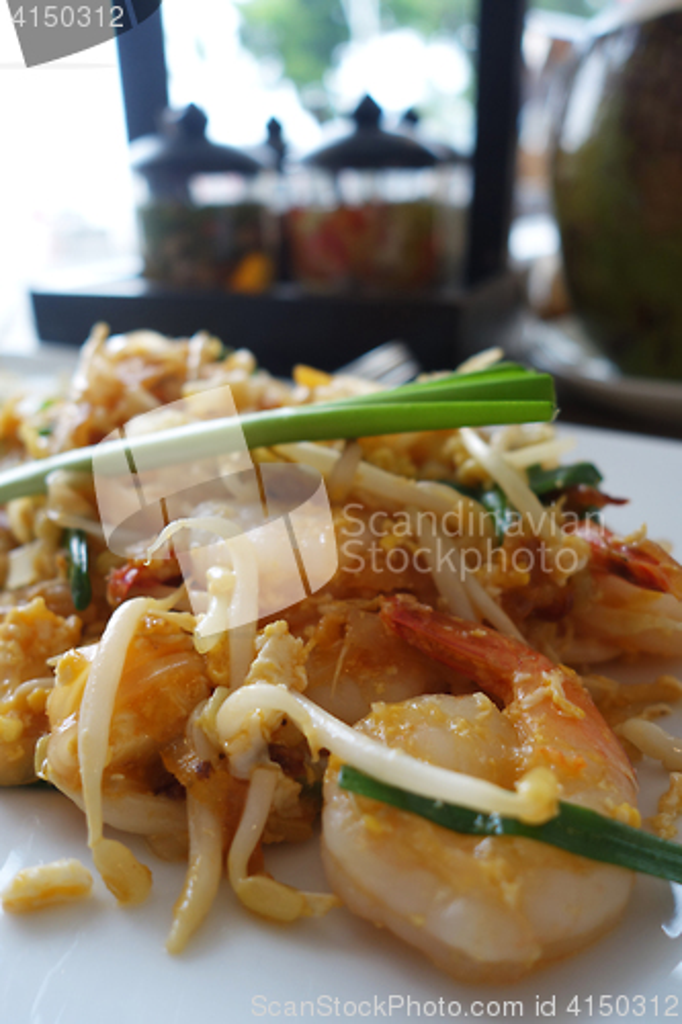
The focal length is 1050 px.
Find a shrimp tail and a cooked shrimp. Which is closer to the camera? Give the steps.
Shrimp tail: at (523, 693), depth ≈ 17.0 cm
Cooked shrimp: at (472, 871), depth ≈ 15.0 cm
Depths: 15.0 < 17.0
Answer: cooked shrimp
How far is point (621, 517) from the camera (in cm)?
24.9
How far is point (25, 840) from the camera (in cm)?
17.2
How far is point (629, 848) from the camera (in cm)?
15.4
